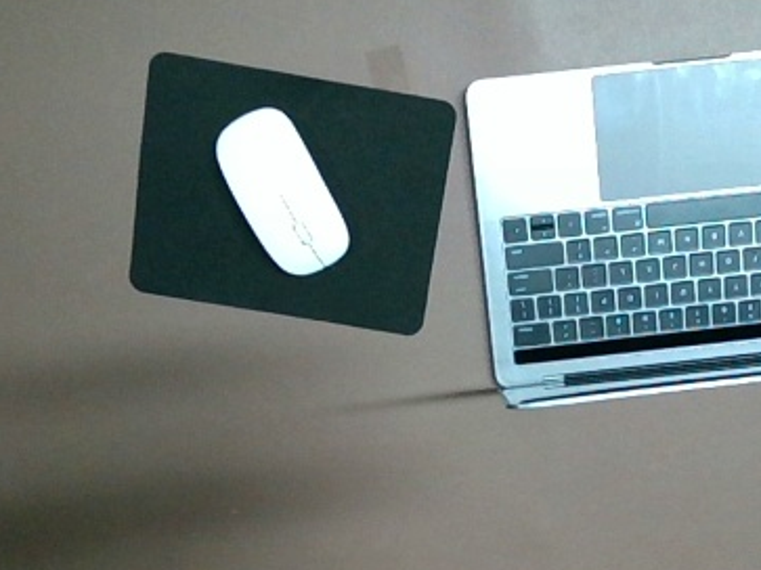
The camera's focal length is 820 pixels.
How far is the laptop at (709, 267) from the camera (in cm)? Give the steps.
True size: about 22.2 cm
Edge pixels: (688, 62), (721, 383)
Apparent size = sqrt((721 - 688)^2 + (383 - 62)^2) = 323 px
Distance from the camera = focal length * true size / apparent size = 820 * 22.2 / 323 = 56.4 cm
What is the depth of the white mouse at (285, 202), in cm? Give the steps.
True size: about 11.3 cm
Edge pixels: (240, 115), (320, 270)
Apparent size = sqrt((320 - 240)^2 + (270 - 115)^2) = 174 px
Distance from the camera = focal length * true size / apparent size = 820 * 11.3 / 174 = 53.3 cm
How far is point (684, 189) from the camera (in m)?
0.555
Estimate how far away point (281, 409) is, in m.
0.585
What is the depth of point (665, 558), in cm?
61.3
